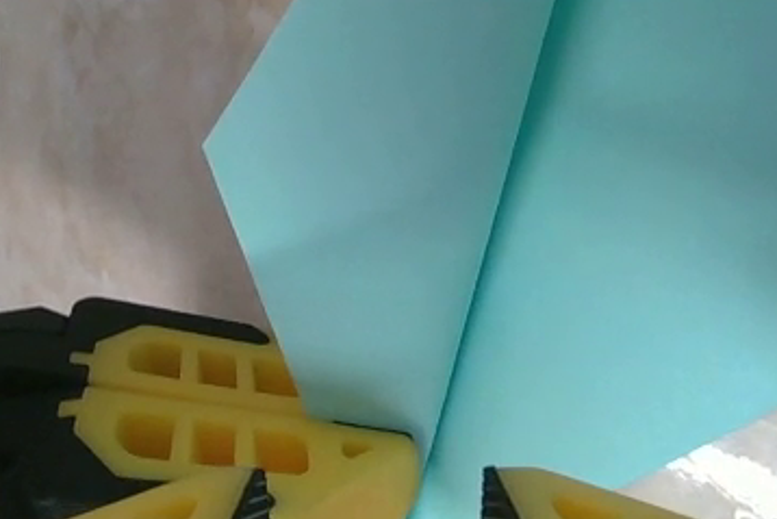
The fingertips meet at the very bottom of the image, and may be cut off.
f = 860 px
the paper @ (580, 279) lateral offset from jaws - right 1.4 in
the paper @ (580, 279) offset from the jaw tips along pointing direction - 2.1 in
